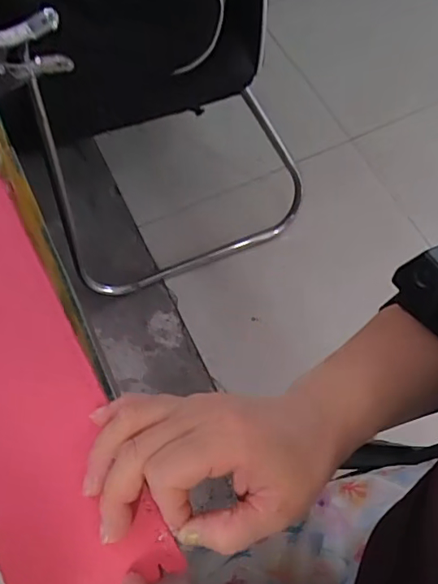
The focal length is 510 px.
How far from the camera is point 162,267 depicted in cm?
127.3

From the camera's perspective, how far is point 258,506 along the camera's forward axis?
21.6 centimetres

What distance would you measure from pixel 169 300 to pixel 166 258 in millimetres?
134

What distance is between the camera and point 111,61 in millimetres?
897

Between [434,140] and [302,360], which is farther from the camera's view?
[434,140]

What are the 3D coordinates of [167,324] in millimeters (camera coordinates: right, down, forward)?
(-114, 83, 1165)

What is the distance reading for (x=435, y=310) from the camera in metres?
0.287

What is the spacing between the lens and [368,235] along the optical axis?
1.184 m

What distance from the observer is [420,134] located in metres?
1.453

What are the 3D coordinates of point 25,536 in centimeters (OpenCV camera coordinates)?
(-9.4, 11.8, 22.5)

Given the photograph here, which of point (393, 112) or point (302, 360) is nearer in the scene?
point (302, 360)

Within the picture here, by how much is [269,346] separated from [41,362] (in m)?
0.852

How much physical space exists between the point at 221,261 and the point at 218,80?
14.48 inches

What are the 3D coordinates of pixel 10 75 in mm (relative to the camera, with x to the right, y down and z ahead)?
(-178, -173, 507)

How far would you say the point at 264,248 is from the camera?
47.41 inches

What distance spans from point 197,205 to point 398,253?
0.481 m

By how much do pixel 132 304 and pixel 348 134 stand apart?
0.648m

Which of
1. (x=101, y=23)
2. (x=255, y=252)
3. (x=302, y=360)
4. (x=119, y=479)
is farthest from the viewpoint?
(x=255, y=252)

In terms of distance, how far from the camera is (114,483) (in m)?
0.218

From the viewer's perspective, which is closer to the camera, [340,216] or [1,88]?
[1,88]

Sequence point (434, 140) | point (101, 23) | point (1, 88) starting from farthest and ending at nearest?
1. point (434, 140)
2. point (101, 23)
3. point (1, 88)

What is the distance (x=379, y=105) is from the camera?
4.380ft

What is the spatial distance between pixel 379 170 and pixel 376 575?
1.274 metres
